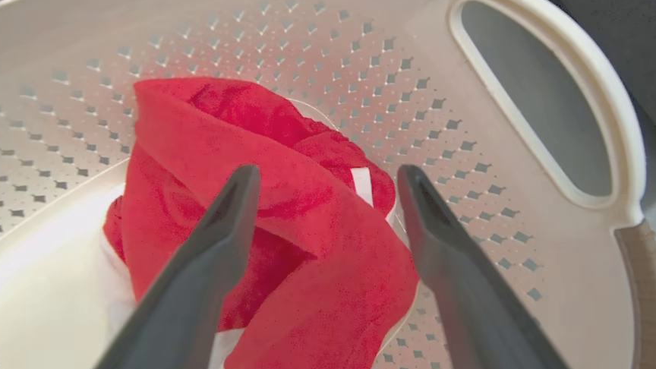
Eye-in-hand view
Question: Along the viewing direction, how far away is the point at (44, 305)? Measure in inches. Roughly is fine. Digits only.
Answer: 8

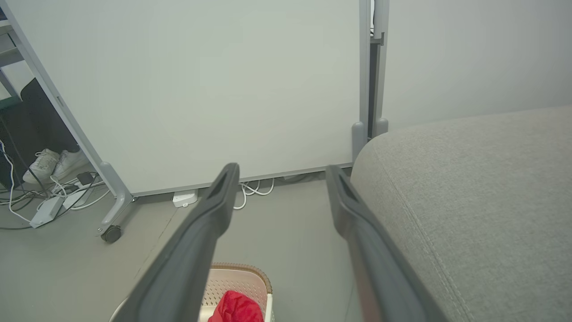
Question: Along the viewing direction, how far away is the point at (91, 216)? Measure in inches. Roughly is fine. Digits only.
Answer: 38

